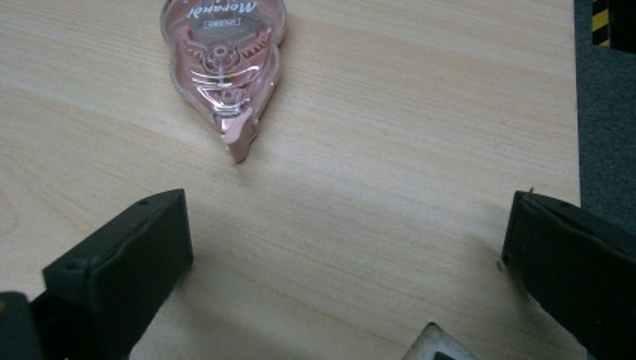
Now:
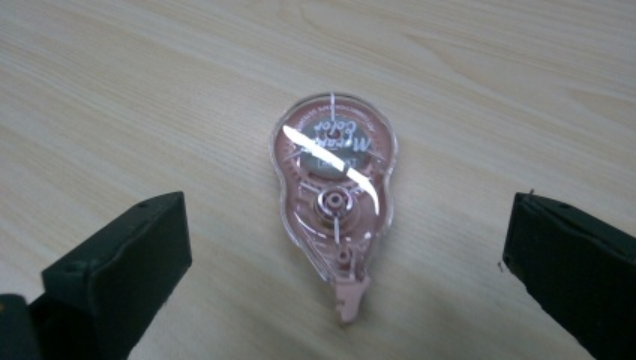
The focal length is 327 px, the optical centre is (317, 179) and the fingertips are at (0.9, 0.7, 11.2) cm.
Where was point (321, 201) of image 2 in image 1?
[207, 53]
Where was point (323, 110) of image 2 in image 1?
out of view
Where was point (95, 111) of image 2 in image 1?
out of view
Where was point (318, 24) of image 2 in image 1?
out of view
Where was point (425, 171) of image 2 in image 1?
[319, 39]
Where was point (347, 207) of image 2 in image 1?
[231, 56]
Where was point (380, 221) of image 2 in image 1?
[268, 72]
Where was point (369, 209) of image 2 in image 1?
[257, 63]
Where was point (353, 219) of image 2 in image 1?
[240, 71]
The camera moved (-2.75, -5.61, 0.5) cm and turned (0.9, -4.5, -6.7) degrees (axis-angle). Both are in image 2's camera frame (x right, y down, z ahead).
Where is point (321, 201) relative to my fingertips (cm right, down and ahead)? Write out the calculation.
Match in image 1: (207, 53)
Lens distortion: small
Without the rotation = (207, 53) rotated by (-0.9, 4.5, 6.7) degrees = (250, 51)
Parallax in y = 51 − 201 = -150 px
Pixels from centre = 51 − 179 = -128 px
Depth = (focal length × move down − pixels from centre × move ahead) / parallax = (327 × (-5.61) − (-128) × 0.5) / (-150) = (-1834.47 − (-64)) / (-150) = -1770.47 / (-150) = 11.8 cm
Right of the camera = (x − centre x) × depth / focal length = (321 − 317) × 11.8 / 327 = 0.1 cm
Down from the camera = (y − centre y) × depth / focal length = (201 − 179) × 11.8 / 327 = 0.8 cm
Offset = (right, down, depth) − fingertips = (0.1, 0.8, 11.8) − (0.9, 0.7, 11.2) = (-0.8, 0.1, 0.6) cm
Would the fingertips close on that exact spot? yes
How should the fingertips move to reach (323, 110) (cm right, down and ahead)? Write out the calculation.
Match in image 1: out of view, so can't triangulate
Estimated depth ≈ 14.0 cm
Right of the camera = (x − centre x) × depth / focal length = (323 − 317) × 14.0 / 327 = 0.3 cm
Down from the camera = (y − centre y) × depth / focal length = (110 − 179) × 14.0 / 327 = -3.0 cm
Offset = (right, down, depth) − fingertips = (0.3, -3.0, 14.0) − (0.9, 0.7, 11.2) = (-0.6, -3.7, 2.8) cm
Would the fingertips close on that exact spot? no
